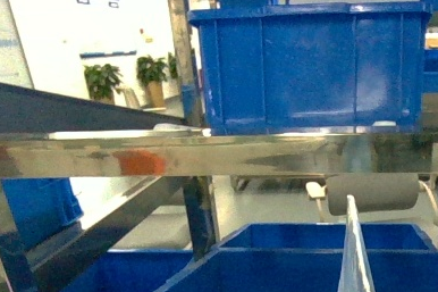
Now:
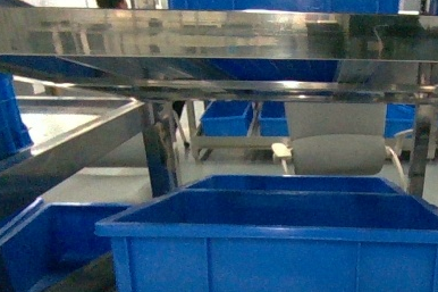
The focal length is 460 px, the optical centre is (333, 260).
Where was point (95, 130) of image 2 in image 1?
[138, 196]
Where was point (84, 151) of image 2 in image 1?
[128, 218]
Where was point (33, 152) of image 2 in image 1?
[83, 227]
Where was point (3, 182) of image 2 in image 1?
[56, 260]
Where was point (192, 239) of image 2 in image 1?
out of view
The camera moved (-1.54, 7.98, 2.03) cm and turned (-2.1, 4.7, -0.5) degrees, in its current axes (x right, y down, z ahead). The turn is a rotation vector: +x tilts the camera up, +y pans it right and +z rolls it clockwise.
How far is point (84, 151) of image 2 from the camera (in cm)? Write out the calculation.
Same point in image 1: (128, 218)
Lens distortion: small
With the camera's turn undone = (128, 218) rotated by (2.1, -4.7, 0.5) degrees = (80, 197)
Disparity in y = 197 - 151 = 46 px
Pixels from centre = 197 - 260 = -63 px
Depth = (focal length * move down - pixels from centre * move ahead) / disparity = (460 * 7.98 - (-63) * 2.03) / 46 = (3670.8 - (-127.89)) / 46 = 3798.69 / 46 = 82.6 cm
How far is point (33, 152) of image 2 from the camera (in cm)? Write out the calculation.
Same point in image 1: (83, 227)
Lens distortion: too large to triangulate
Estimated depth ≈ 70.2 cm
